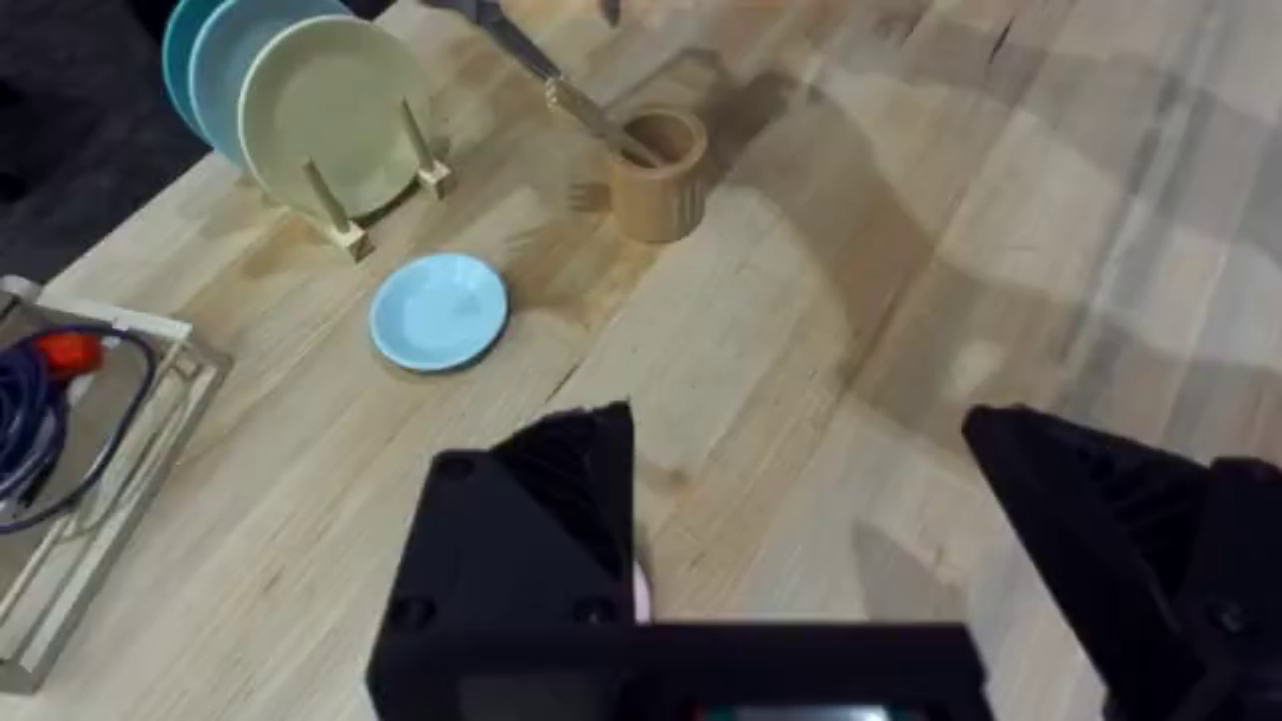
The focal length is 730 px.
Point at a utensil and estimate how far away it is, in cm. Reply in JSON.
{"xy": [581, 111], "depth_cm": 40.5}
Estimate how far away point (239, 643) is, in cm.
34.7
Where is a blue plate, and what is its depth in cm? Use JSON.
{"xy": [439, 313], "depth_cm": 42.9}
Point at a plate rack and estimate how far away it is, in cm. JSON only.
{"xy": [351, 239], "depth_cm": 44.2}
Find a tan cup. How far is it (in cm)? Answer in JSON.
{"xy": [658, 171], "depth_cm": 41.2}
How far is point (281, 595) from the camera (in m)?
0.357
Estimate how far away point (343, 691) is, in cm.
33.5
